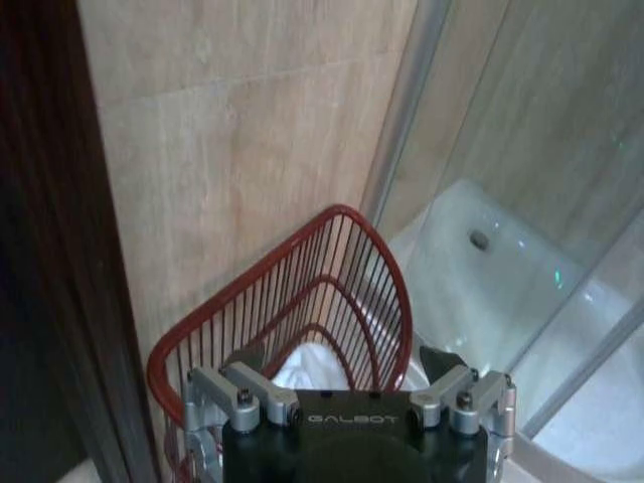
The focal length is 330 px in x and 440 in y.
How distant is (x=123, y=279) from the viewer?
34.7 centimetres

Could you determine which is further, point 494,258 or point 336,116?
point 494,258

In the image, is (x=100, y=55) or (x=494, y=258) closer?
(x=100, y=55)

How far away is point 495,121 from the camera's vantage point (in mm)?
529

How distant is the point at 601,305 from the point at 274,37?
579 mm

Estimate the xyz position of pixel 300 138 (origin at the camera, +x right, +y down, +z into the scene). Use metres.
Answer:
(-0.038, -0.114, 0.465)

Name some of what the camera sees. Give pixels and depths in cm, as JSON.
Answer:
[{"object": "hamper", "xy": [332, 272], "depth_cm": 68.4}]

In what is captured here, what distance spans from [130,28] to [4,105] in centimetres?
9.2

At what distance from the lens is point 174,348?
45.1 centimetres

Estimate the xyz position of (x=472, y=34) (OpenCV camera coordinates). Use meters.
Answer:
(0.228, -0.249, 0.512)

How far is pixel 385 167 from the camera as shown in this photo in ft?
2.103

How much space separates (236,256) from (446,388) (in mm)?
400

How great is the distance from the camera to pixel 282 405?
0.407 ft

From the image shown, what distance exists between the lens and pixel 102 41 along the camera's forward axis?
24.6cm

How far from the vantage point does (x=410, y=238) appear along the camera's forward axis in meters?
0.687

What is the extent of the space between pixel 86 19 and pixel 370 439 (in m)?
0.280

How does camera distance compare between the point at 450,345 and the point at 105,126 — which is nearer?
the point at 105,126

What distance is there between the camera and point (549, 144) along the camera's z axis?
493 millimetres
